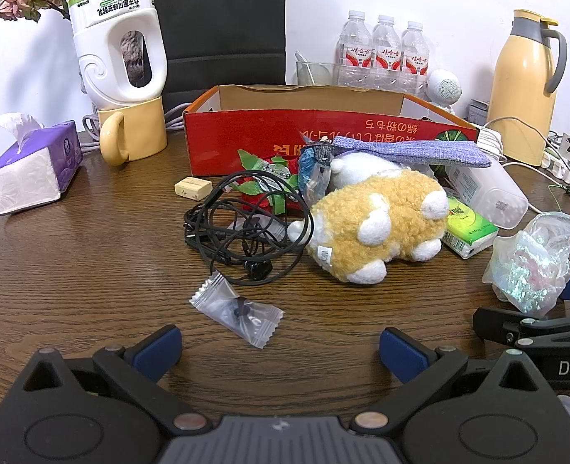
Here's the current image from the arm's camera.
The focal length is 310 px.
(1) I want the one farther from the camera, the yellow mug at pixel (134,130) or point (181,392).
Solution: the yellow mug at pixel (134,130)
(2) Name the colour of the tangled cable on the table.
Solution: The tangled cable is black.
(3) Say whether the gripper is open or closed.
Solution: The gripper is open.
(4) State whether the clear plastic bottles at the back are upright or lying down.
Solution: The clear plastic bottles at the back are upright.
(5) Does the yellow plush toy at pixel (379,221) or the purple tissue box at pixel (35,171) sit farther from the camera?
Solution: the purple tissue box
(6) How far does point (260,262) lie from the point of view of this shot (centimetres)?
Solution: 18.6 centimeters
(7) Looking at this photo, what's the depth of the red cardboard box at pixel (267,132) (centimetres)?
Solution: 29.4 centimeters
